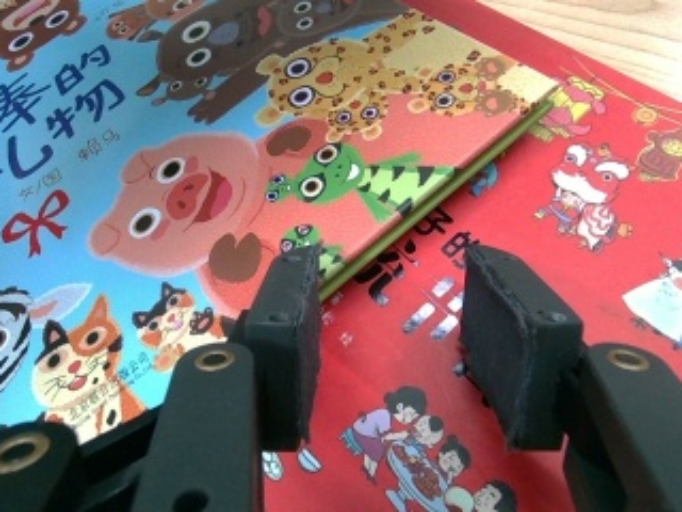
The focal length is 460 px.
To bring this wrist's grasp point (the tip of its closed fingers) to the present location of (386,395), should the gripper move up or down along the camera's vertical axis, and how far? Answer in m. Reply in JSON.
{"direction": "down", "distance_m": 0.026}

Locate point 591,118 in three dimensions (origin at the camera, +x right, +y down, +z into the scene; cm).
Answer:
(7.1, -3.9, 12.9)

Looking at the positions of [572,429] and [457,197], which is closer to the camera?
[572,429]

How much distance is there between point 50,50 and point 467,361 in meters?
0.207

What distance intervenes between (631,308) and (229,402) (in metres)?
0.093

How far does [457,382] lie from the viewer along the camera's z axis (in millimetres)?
106

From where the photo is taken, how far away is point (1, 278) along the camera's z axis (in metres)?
0.139

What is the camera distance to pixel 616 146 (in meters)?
0.123

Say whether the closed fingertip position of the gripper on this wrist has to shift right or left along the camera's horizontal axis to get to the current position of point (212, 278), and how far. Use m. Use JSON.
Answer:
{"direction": "left", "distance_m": 0.041}

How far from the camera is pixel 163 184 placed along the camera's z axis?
0.140m

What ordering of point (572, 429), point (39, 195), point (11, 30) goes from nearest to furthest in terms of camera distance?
point (572, 429) → point (39, 195) → point (11, 30)

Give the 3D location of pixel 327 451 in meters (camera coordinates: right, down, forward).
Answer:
(-0.003, 0.044, 0.105)

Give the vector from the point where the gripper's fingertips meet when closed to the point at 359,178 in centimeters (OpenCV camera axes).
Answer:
(-0.7, -2.7, 1.3)

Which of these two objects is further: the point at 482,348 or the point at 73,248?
the point at 73,248

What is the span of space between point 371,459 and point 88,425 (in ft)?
0.195

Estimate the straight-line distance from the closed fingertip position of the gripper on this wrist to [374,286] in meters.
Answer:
0.010

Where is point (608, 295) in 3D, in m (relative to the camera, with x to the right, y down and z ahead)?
(0.063, 0.009, 0.107)

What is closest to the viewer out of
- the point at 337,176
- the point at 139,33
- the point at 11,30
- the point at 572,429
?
the point at 572,429

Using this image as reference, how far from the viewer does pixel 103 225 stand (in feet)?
0.455

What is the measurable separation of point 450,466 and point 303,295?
5.3 centimetres

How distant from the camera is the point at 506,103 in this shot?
117mm

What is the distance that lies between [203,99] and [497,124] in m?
0.094

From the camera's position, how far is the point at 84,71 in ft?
0.593

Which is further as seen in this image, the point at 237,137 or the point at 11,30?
the point at 11,30

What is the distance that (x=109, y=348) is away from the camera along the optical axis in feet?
0.381

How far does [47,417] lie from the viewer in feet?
0.327

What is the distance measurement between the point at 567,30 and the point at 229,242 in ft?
0.453
